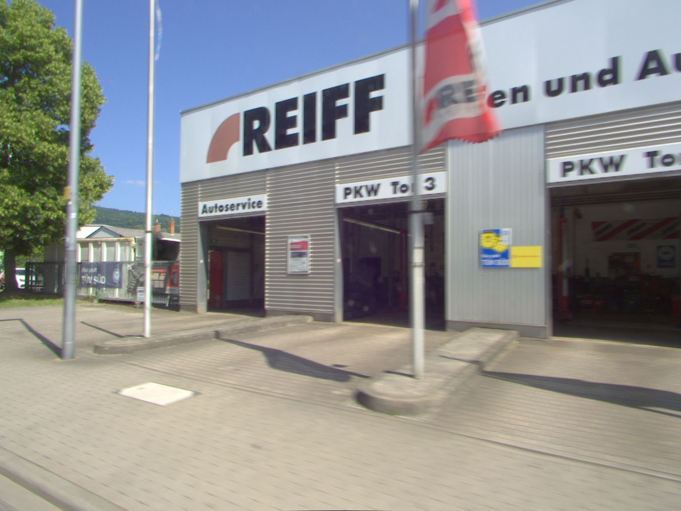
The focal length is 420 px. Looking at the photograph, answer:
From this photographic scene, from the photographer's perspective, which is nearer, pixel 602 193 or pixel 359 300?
pixel 359 300

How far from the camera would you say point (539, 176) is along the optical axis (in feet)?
28.6

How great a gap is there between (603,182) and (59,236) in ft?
59.0

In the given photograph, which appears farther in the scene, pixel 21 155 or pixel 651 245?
pixel 21 155

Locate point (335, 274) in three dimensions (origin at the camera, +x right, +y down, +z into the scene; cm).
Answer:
(-14, 48, 1110)

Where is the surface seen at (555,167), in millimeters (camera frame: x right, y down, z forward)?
(4355, -1715, 8537)

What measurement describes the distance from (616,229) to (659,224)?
1289mm

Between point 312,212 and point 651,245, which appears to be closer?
point 312,212

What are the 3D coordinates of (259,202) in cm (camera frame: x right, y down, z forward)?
(-242, -152, 1252)

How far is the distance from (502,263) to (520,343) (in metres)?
1.70

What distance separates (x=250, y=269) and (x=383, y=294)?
653 cm

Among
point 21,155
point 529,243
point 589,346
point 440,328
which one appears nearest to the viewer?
point 589,346

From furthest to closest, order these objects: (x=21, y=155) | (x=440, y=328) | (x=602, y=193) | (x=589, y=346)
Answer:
1. (x=21, y=155)
2. (x=602, y=193)
3. (x=440, y=328)
4. (x=589, y=346)

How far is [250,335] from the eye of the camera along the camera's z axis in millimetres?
8920

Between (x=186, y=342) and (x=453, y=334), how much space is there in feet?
18.3

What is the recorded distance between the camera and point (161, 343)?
736 cm

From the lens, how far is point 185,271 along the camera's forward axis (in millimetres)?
14270

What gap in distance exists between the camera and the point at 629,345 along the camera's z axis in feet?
26.2

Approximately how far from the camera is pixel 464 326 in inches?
367

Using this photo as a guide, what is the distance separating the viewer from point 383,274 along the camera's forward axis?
20.6 m

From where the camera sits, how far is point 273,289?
40.0 ft

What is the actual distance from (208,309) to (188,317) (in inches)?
120

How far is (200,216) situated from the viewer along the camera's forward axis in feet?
45.8
